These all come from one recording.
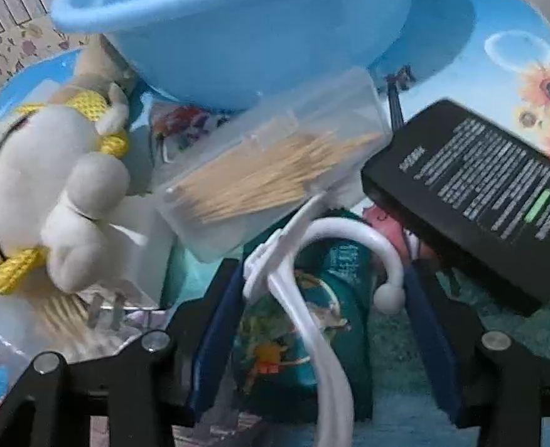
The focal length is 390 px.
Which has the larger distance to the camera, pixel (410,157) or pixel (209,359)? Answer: pixel (410,157)
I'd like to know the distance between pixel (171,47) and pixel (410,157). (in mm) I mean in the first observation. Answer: 112 mm
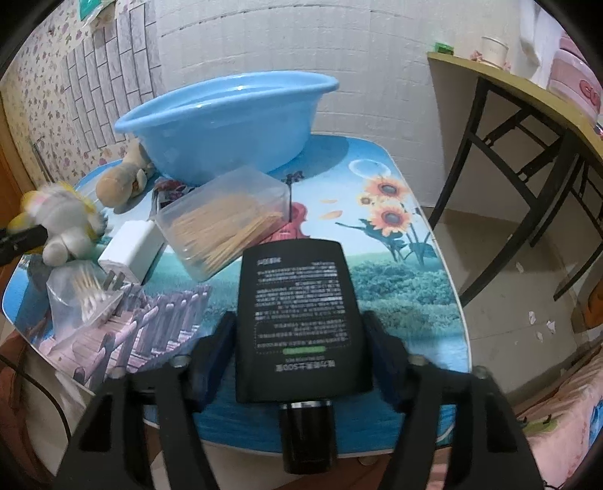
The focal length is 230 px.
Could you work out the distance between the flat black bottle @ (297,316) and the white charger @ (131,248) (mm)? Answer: 123 mm
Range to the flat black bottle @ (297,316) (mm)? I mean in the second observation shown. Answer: 102 mm
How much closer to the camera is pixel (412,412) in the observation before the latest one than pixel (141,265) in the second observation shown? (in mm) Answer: 24 mm
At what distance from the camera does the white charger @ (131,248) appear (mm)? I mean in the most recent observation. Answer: 130 mm
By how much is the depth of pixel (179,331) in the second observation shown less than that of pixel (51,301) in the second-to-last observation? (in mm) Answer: 36 mm
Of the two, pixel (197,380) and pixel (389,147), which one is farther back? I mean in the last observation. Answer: pixel (389,147)
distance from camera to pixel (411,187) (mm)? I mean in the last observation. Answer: 845 mm
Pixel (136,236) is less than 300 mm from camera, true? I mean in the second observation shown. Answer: yep
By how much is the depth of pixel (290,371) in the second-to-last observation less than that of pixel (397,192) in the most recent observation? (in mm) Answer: 85 mm
